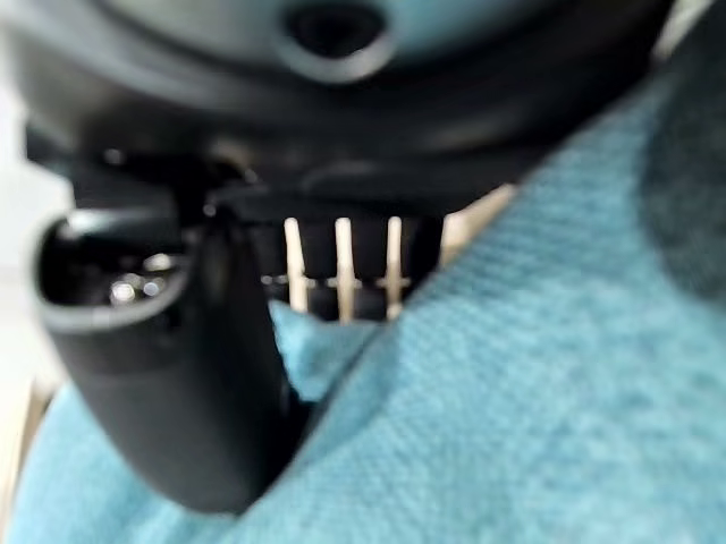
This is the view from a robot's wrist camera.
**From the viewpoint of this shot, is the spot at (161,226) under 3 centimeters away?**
nope

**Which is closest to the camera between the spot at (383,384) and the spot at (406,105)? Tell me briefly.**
the spot at (406,105)

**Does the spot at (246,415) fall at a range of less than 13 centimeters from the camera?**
yep

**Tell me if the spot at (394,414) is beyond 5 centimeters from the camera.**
yep

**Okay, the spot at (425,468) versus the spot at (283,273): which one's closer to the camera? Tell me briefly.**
The spot at (425,468) is closer to the camera.

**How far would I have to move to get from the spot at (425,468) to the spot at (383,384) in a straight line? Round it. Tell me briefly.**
About 2 centimeters, straight-line.

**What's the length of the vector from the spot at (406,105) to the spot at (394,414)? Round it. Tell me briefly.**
Close to 6 centimeters.

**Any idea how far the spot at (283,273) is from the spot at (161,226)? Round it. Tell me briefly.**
Approximately 7 centimeters.

